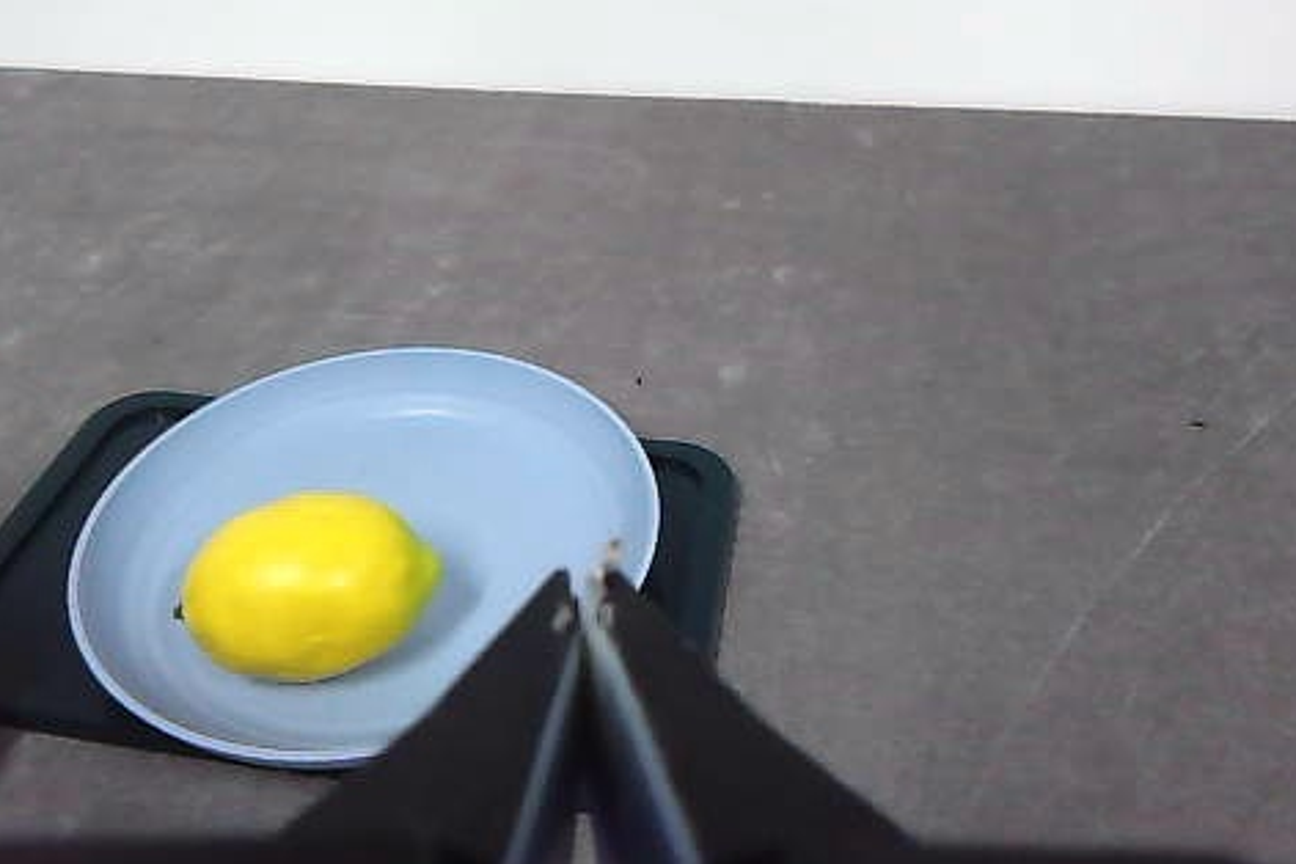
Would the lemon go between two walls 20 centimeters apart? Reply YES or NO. YES
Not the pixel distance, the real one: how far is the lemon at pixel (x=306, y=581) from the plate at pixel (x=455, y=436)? ~12.8 centimeters
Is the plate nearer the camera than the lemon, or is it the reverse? the lemon
